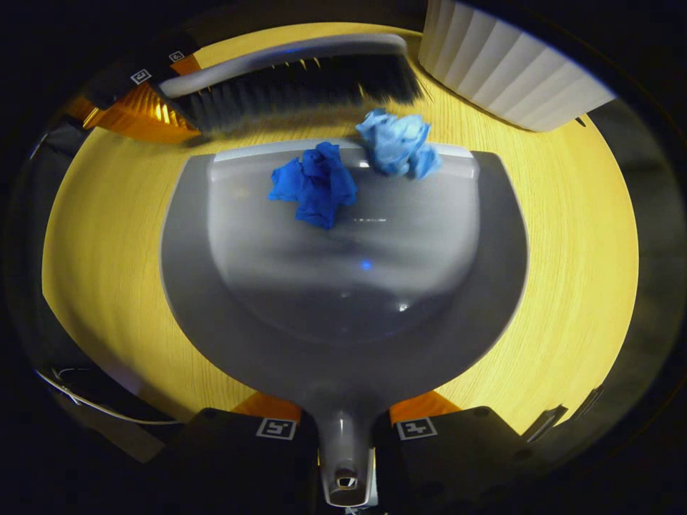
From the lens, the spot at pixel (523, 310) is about 13cm away.
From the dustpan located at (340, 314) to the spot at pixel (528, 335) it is 15cm.
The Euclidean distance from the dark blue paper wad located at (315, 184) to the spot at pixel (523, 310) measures 18cm.
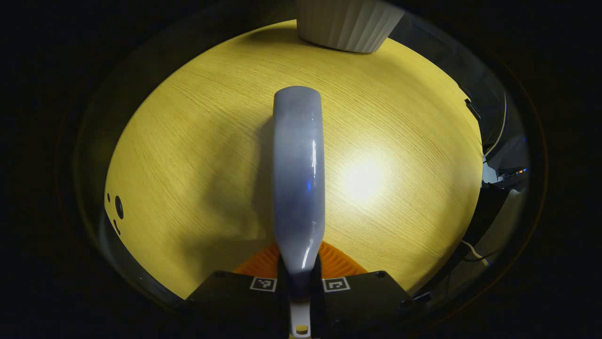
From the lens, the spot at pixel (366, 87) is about 14cm away.
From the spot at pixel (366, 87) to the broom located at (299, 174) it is 15cm.
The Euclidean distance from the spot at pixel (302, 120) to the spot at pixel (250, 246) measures 12cm.
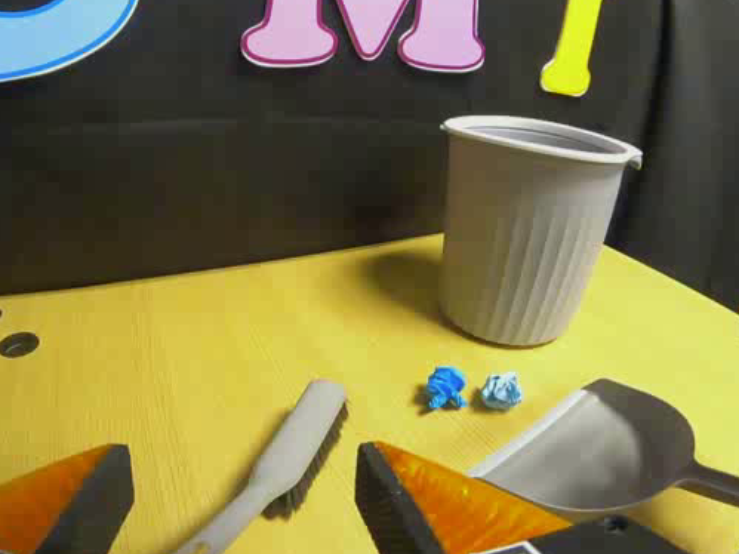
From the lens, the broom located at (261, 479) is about 31cm away.
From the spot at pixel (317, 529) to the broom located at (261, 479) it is 8cm.
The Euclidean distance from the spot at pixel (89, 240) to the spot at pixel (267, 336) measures 27cm.
